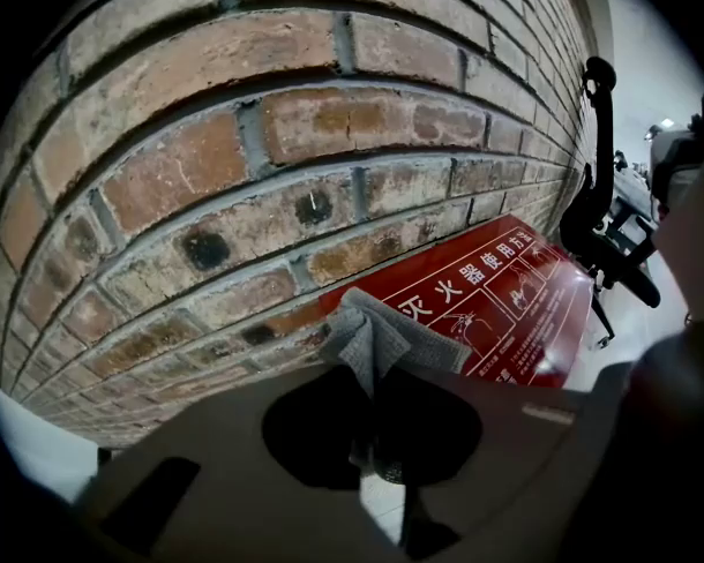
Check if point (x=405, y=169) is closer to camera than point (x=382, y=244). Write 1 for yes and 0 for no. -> 1
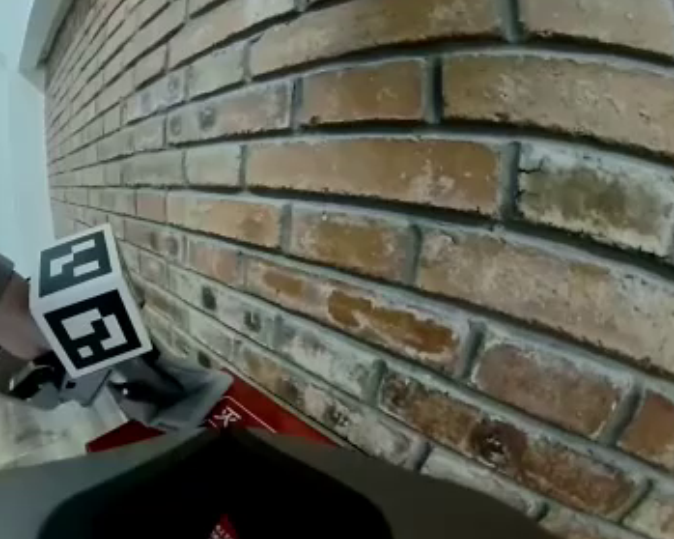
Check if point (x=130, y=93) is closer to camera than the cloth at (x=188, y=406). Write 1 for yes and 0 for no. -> 0
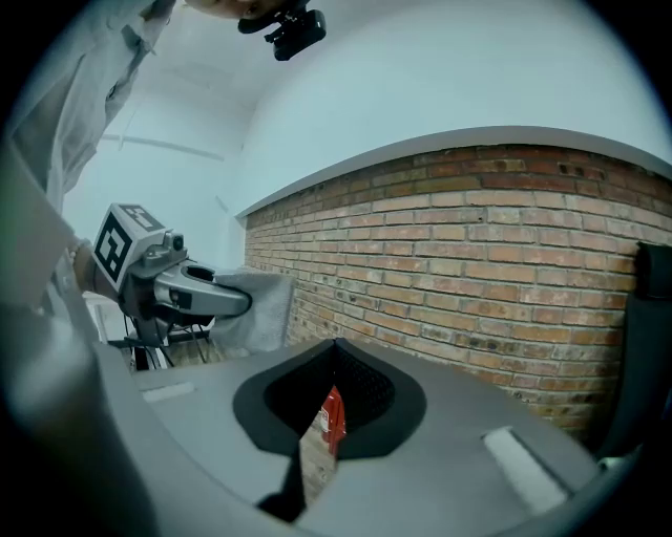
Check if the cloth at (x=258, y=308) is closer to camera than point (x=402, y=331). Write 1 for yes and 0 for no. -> 1
